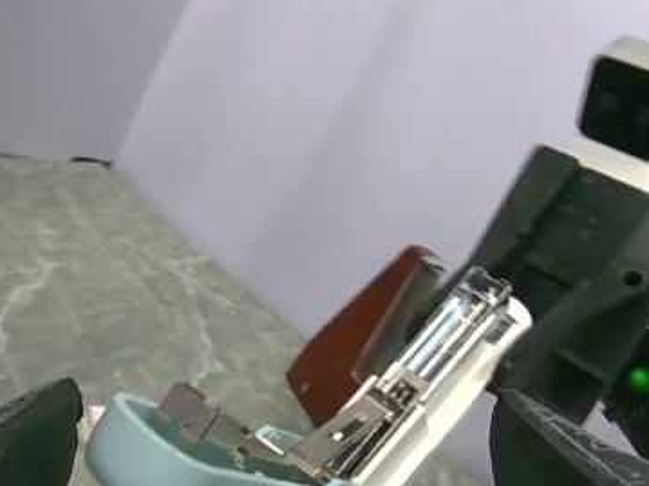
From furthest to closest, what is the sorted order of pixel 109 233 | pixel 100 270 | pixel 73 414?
pixel 109 233 → pixel 100 270 → pixel 73 414

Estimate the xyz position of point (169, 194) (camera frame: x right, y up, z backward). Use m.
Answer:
(-0.217, 0.066, -0.994)

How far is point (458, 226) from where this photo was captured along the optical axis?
82.2 cm

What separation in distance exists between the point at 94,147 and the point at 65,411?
0.901 meters

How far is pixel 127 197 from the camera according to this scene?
0.939 metres

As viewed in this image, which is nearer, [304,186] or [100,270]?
[100,270]

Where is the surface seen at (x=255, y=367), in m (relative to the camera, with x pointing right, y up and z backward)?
(-0.074, -0.133, -0.745)

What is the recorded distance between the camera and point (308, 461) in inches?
7.29

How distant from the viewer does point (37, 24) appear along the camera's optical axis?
0.803 metres

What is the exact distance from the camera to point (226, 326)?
789 millimetres

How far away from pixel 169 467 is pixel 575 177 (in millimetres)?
241

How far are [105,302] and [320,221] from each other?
303mm

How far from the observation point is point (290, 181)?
0.911 m

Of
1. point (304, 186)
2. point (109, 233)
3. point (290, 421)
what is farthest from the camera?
point (304, 186)

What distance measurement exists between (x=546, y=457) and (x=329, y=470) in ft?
0.301

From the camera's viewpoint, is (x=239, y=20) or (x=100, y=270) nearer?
(x=100, y=270)

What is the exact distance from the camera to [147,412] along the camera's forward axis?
0.141 meters

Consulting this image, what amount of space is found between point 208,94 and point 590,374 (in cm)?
76.2

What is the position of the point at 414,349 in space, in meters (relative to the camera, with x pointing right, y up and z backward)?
(0.030, -0.036, -0.235)

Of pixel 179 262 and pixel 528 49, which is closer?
pixel 528 49

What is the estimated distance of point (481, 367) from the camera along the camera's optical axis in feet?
0.764

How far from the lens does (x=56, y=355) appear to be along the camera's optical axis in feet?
1.933

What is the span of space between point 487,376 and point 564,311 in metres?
0.045
